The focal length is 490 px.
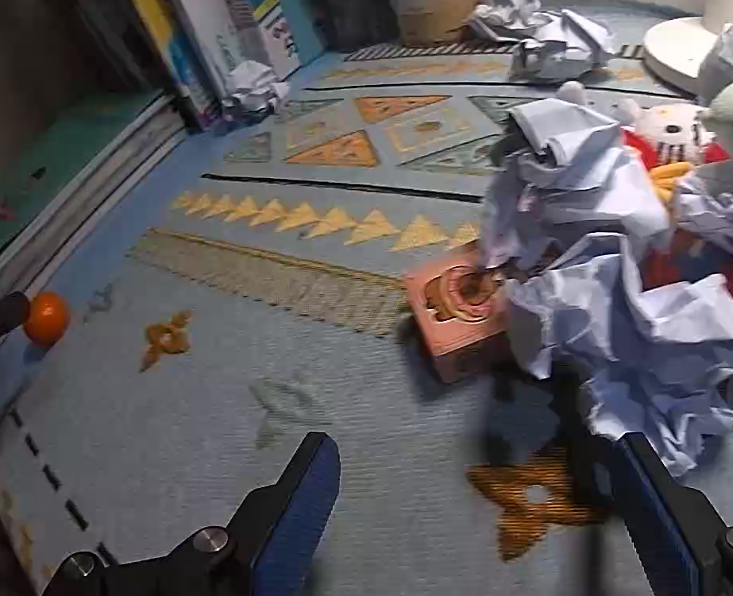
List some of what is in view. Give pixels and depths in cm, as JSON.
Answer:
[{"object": "small pink box", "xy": [461, 319], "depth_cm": 16.0}]

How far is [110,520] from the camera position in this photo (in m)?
0.184

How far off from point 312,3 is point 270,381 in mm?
443

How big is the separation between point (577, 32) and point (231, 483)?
1.012 ft

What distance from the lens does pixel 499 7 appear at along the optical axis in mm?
344

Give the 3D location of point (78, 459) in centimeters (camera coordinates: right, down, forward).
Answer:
(-15.7, 8.1, 21.7)

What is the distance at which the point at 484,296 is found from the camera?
0.163m

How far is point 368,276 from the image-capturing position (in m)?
0.222

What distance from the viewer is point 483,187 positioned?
0.780ft

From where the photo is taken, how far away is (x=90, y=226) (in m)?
0.408

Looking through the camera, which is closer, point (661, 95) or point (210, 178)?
point (661, 95)

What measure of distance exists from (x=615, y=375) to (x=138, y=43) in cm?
53.5

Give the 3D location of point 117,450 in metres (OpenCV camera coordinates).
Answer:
(-0.125, 0.071, 0.210)

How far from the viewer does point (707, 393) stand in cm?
10.3

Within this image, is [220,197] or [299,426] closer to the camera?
[299,426]

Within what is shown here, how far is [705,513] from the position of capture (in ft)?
0.218

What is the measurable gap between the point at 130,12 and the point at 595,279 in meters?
0.475

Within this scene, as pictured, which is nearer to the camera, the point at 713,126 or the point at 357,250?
the point at 713,126
